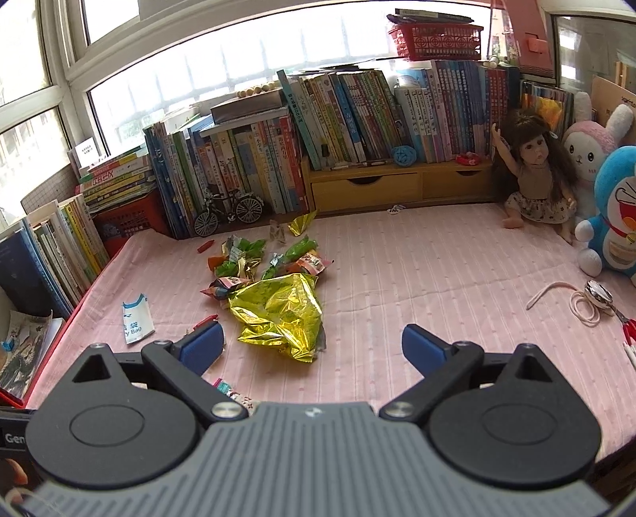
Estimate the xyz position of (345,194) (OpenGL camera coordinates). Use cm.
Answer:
(6.9, 12.9, -64.5)

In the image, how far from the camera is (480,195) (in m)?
0.62

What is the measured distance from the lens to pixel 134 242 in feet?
2.10

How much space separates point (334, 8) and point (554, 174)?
712 millimetres

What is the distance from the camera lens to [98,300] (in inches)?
19.89

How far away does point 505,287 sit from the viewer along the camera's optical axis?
0.40 meters

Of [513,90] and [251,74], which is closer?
[513,90]

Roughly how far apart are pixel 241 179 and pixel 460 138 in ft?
1.72

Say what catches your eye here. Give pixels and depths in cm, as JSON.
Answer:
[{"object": "paper bag", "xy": [137, 318], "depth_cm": 47.9}, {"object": "doll", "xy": [534, 175], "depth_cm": 47.1}, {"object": "gold foil bag", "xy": [280, 310], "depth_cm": 41.8}]

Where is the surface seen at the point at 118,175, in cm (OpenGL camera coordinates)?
(-49.4, 19.7, -61.1)

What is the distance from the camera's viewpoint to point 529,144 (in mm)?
438

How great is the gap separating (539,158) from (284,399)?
61.0 centimetres

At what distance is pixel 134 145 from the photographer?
62.1cm

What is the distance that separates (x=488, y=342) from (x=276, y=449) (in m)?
0.38

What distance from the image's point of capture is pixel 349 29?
2.184 feet

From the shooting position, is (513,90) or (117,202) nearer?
(513,90)

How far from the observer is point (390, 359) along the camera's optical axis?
349 mm

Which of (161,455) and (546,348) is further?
(546,348)
